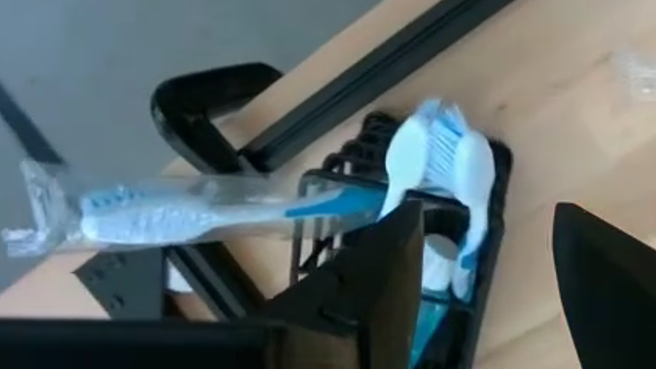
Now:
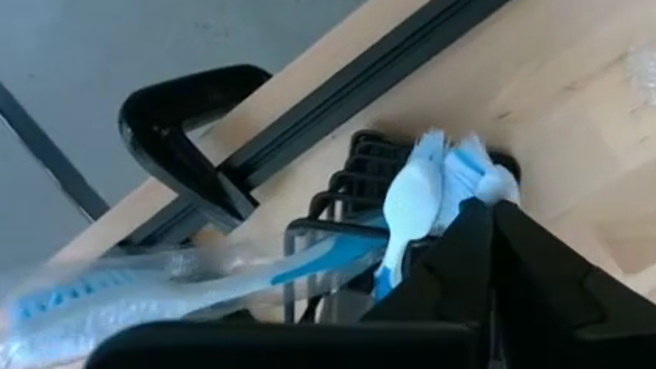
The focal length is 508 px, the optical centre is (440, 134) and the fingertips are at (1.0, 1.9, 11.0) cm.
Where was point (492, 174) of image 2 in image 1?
[469, 137]
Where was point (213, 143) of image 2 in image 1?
[234, 130]
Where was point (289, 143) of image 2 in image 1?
[303, 132]
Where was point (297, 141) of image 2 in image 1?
[310, 130]
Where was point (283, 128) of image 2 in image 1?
[297, 118]
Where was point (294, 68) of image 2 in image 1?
[308, 64]
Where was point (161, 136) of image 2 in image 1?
[189, 122]
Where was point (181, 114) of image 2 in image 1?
[206, 104]
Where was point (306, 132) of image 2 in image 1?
[318, 122]
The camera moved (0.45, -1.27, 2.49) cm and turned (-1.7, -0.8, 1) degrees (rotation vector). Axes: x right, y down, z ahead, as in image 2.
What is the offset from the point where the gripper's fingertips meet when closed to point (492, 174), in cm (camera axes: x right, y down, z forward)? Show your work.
In image 1: (469, 137)
Lens distortion: small
Without the rotation = (469, 137) rotated by (1.7, 0.8, -1) degrees = (476, 121)
Parallax in y = 121 - 174 = -53 px
Pixels from centre = 121 - 134 = -13 px
Depth = (focal length * move down - pixels from centre * move ahead) / parallax = (508 * (-1.27) - (-13) * 2.49) / (-53) = (-645.16 - (-32.37)) / (-53) = -612.79 / (-53) = 11.6 cm
Right of the camera = (x - centre x) * depth / focal length = (492 - 440) * 11.6 / 508 = 1.2 cm
Down from the camera = (y - centre y) * depth / focal length = (174 - 134) * 11.6 / 508 = 0.9 cm
From the fingertips = (right, down, depth) - fingertips = (1.2, 0.9, 11.6) - (1.0, 1.9, 11.0) = (0.2, -1.0, 0.6) cm
Would the fingertips close on that exact spot? maybe
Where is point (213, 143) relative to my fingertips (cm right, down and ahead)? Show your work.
In image 1: (234, 130)
Lens distortion: small
Without the rotation = (234, 130) rotated by (1.7, 0.8, -1) degrees = (242, 119)
Parallax in x = 242 - 213 = 29 px
Pixels from centre = 242 - 440 = -198 px
Depth = (focal length * move right - pixels from centre * move ahead) / parallax = (508 * 0.45 - (-198) * 2.49) / 29 = (228.6 - (-493.02)) / 29 = 721.62 / 29 = 24.9 cm
Right of the camera = (x - centre x) * depth / focal length = (213 - 440) * 24.9 / 508 = -11.1 cm
Down from the camera = (y - centre y) * depth / focal length = (143 - 134) * 24.9 / 508 = 0.4 cm
From the fingertips = (right, down, depth) - fingertips = (-11.1, 0.4, 24.9) - (1.0, 1.9, 11.0) = (-12.1, -1.5, 13.9) cm
Would the fingertips close on that exact spot? no
